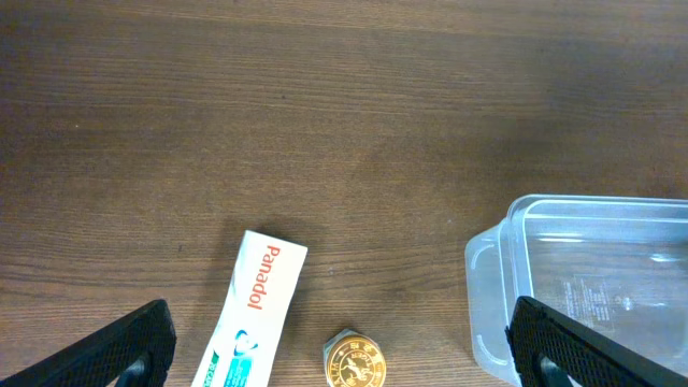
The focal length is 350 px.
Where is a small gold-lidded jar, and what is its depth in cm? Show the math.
Position in the image: (352, 354)
Edge pixels: (324, 357), (383, 357)
Size in the image = 383 - 324 = 59 px
Real size ~ 3.9 cm
Depth = focal length * real size / size in the image = 350 * 3.9 / 59 = 23.1 cm
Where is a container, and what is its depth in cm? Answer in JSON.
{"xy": [586, 253], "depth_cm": 32.2}
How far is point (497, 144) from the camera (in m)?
0.35
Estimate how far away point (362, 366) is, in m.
0.23
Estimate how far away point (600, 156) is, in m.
0.36
